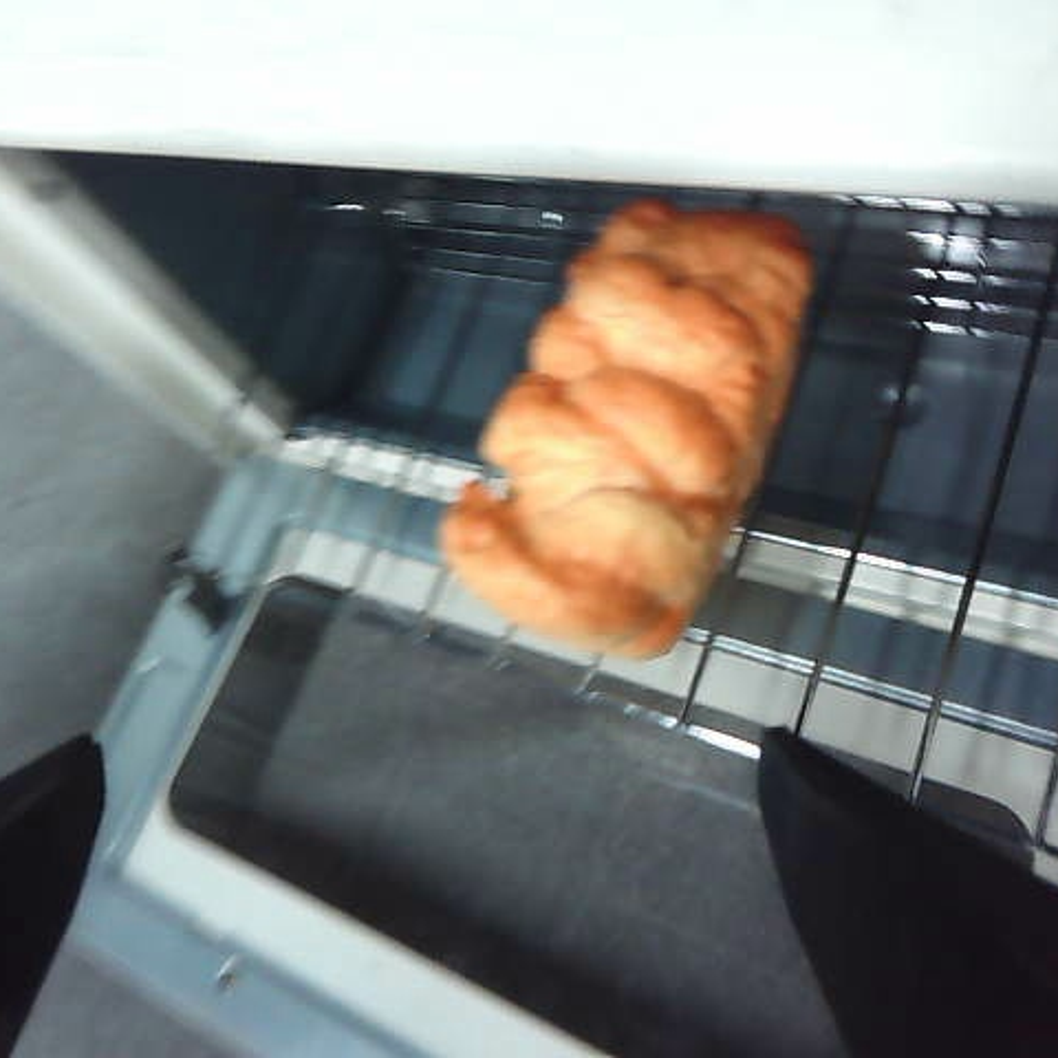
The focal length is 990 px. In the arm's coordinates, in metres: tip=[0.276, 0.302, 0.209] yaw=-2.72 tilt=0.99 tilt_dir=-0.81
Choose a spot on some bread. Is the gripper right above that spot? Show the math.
Bread: pixel (644, 419)
Going straight down, the gripper lands at: (734, 957)
Gap right in the image ≈ 0.020 m, ignoring height (the point only appears left of the landing spot because of the viewpoint)
Gap up in the image ≈ 0.083 m
Image right, in the arm's axes = (cos(yaw), sin(yaw)) = (cos(-2.72), sin(-2.72)) = (-0.912, -0.409)
Image up, in the arm's axes = (-sin(yaw), cos(yaw)) = (0.409, -0.912)
Move = gap right * image right + gap up * image up = 0.020 * (-0.912, -0.409) + 0.083 * (0.409, -0.912) = (0.016, -0.084) m
Goal = tip + move = (0.276, 0.302) + (0.016, -0.084) = (0.292, 0.218) m
Length of the move = sqrt(0.016^2 + (-0.084)^2) = 0.086 m
Lined up (within 0.02 m)? 0.086 >= 0.02, so no
